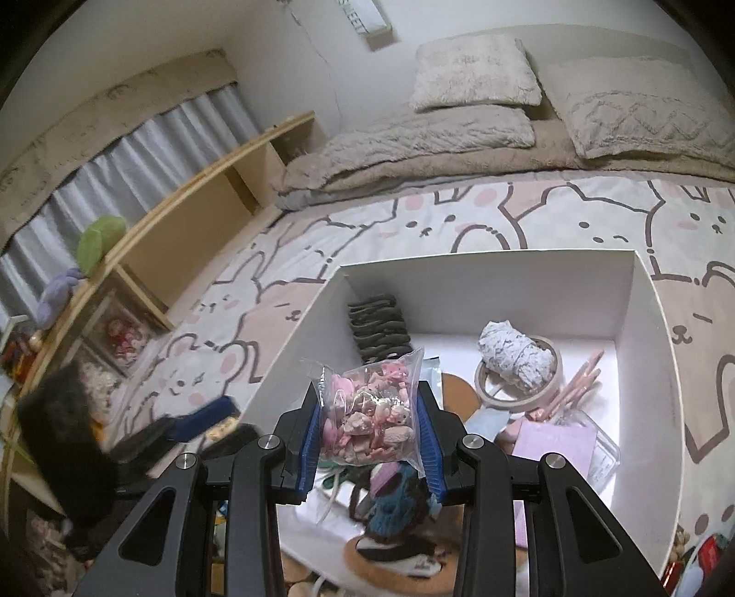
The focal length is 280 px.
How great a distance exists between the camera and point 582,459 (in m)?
0.139

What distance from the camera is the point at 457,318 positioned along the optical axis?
29.9cm

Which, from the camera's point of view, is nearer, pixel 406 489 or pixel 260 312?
pixel 406 489

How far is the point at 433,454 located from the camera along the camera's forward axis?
0.073 meters

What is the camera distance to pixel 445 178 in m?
0.638

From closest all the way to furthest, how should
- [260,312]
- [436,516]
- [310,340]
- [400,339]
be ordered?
[436,516]
[310,340]
[400,339]
[260,312]

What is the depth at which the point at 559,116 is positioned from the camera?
0.498m

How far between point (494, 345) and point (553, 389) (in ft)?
0.227

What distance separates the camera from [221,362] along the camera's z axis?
0.494 metres

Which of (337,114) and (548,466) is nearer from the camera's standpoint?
(548,466)

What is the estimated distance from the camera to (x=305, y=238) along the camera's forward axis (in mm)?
720

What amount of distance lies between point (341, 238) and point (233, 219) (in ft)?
2.257

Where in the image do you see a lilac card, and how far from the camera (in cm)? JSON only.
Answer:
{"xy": [555, 443], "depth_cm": 15.9}

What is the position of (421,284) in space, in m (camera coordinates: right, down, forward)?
(0.052, -0.031, 0.287)

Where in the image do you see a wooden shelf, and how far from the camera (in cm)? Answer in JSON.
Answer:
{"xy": [193, 201], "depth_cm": 87.7}

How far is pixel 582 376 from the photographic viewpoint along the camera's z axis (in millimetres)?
171

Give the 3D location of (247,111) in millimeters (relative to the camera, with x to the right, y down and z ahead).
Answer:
(-628, -1045, 1072)

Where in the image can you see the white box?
[653,322]

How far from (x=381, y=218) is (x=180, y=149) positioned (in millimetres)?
958

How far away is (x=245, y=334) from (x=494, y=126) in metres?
0.762
